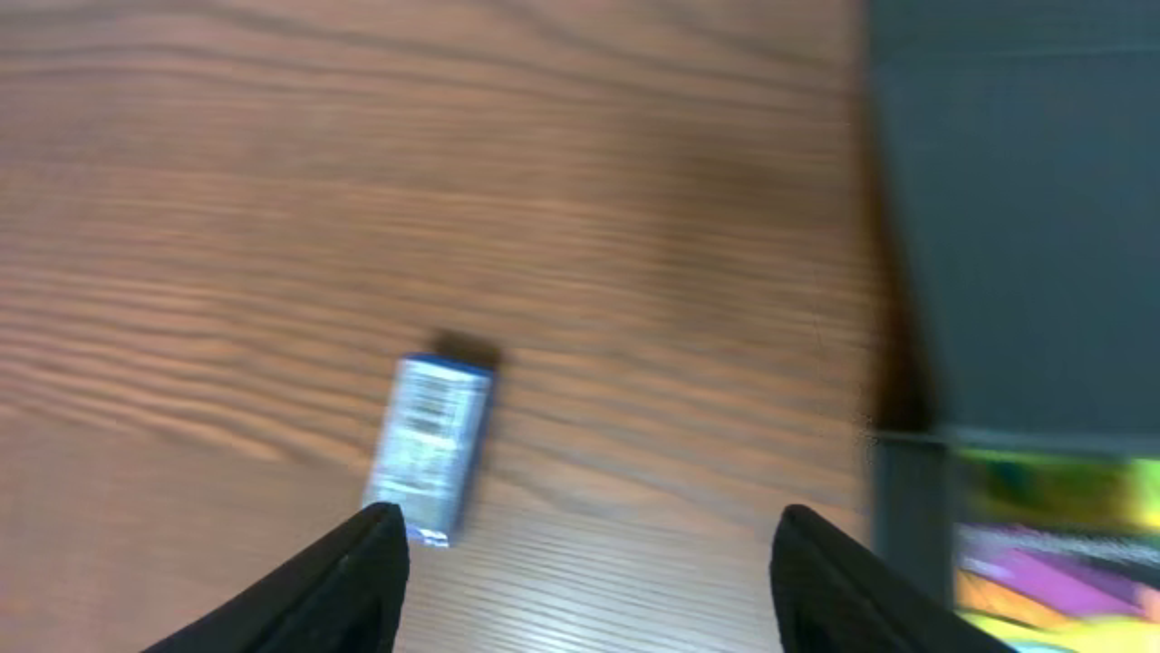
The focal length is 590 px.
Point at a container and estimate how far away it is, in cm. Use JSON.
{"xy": [1015, 220], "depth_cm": 20.3}
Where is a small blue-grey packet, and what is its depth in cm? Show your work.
Pixel: (430, 450)
Opposite edges: (381, 437), (476, 461)
Size in pixels = √((476 − 381)² + (461 − 437)²) = 98 px
Physical size ≈ 4.2 cm
Depth = focal length × physical size ÷ size in pixels = 590 × 4.2 ÷ 98 = 25.3 cm
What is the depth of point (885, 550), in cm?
21.6
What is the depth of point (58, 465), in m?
0.306
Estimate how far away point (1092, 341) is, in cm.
17.6
